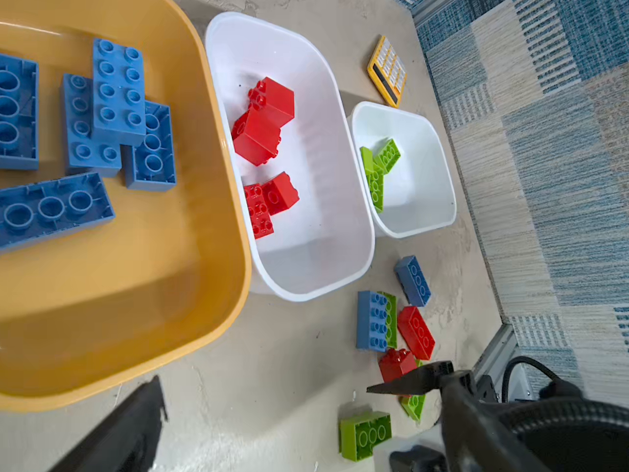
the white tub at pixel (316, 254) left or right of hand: right
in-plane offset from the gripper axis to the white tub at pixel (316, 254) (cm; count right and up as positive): 2.0, -11.9
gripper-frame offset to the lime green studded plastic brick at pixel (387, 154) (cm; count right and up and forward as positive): 13.6, -6.0, 42.4
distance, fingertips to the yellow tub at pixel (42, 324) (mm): 195
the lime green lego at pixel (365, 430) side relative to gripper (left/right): right
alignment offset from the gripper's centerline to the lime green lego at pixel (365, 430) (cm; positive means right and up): 6.9, -25.7
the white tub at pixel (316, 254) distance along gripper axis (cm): 25.7
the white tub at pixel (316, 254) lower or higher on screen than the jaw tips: higher
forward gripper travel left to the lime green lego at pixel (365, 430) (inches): 6.0
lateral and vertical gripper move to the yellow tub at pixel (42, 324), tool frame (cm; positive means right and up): -15.9, -6.0
